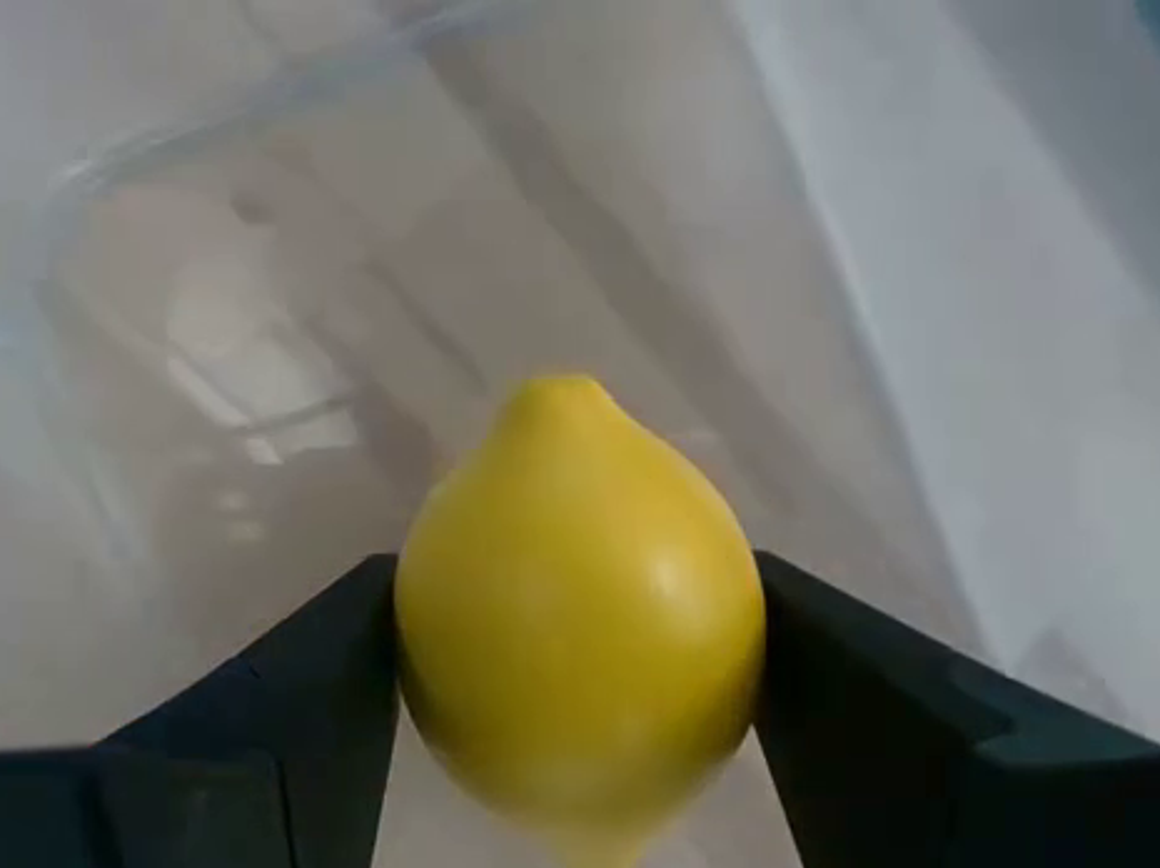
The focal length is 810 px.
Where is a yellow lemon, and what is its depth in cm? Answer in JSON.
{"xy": [580, 612], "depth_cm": 7.9}
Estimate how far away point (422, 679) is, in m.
0.09
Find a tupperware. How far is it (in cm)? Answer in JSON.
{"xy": [188, 150], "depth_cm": 12.1}
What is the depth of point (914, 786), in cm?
6.5
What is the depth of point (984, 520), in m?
0.13
